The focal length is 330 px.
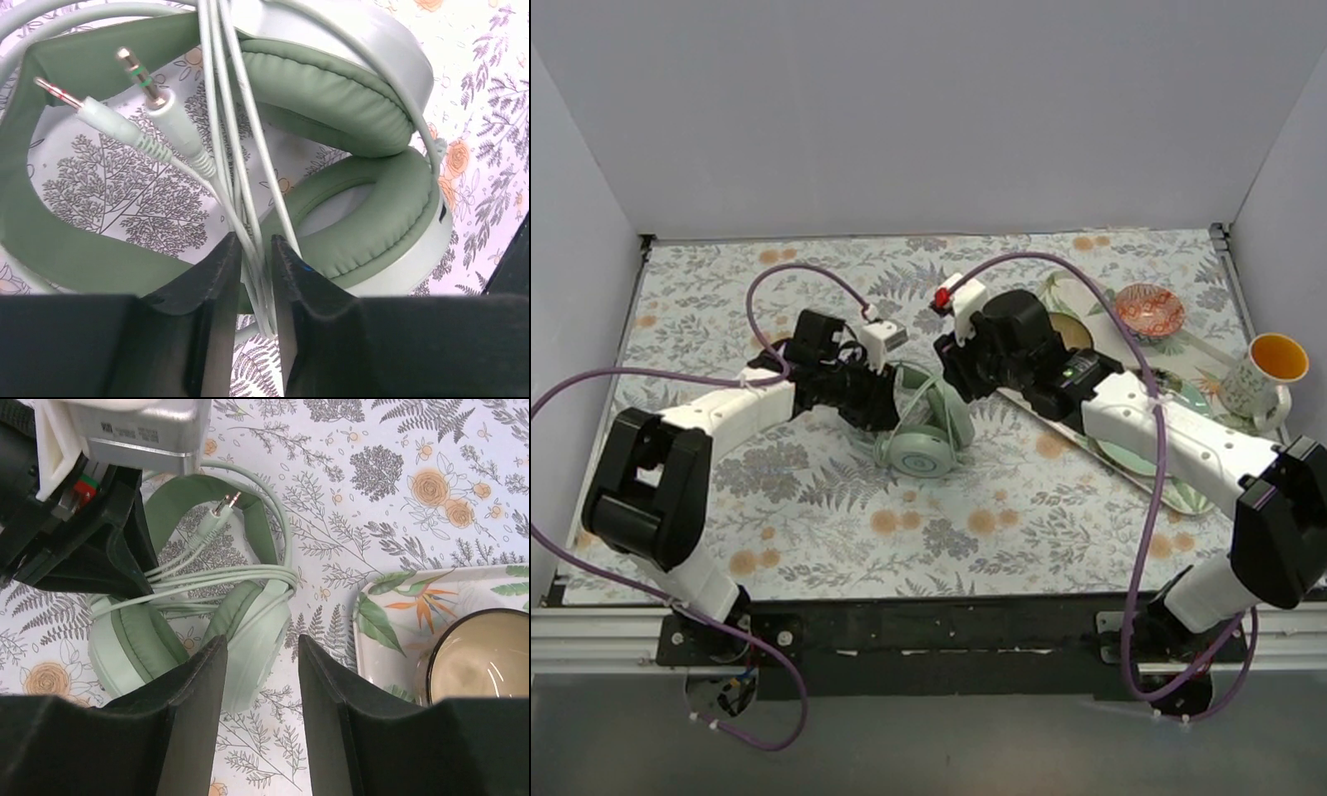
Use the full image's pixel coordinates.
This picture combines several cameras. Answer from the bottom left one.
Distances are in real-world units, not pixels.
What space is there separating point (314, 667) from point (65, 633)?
28.7cm

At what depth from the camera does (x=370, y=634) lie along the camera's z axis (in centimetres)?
31.6

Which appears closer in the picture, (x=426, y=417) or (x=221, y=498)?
(x=221, y=498)

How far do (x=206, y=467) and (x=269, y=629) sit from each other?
0.657 ft

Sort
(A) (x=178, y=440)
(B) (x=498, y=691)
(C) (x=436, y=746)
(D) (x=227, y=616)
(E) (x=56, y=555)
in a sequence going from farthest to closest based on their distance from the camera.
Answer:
(B) (x=498, y=691), (D) (x=227, y=616), (E) (x=56, y=555), (A) (x=178, y=440), (C) (x=436, y=746)

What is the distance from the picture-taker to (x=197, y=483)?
0.300m

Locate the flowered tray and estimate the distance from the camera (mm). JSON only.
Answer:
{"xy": [397, 585], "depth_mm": 322}

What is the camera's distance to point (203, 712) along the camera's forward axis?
9.4 centimetres

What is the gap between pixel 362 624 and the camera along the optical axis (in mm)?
317

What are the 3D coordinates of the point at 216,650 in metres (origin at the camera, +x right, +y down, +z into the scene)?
(-0.018, 0.018, 0.119)

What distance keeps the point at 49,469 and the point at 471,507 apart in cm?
37.7

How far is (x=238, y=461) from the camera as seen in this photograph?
1.094ft

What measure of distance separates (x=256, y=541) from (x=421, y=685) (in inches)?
7.55

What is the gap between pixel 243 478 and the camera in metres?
0.332

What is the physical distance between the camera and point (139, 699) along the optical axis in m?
0.075

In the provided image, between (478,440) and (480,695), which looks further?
(478,440)

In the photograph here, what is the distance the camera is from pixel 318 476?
336 millimetres

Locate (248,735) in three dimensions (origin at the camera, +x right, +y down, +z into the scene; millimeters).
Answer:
(-15, 125, 303)
